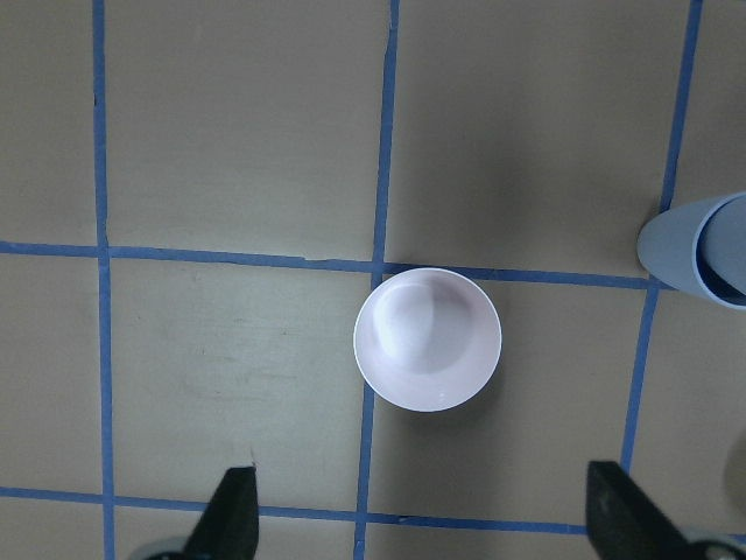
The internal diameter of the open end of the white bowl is 108 mm.
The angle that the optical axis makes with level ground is 81°.
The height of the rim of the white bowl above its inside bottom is 42 mm.
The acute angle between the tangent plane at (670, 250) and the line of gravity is 4°.
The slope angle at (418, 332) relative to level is 1°.
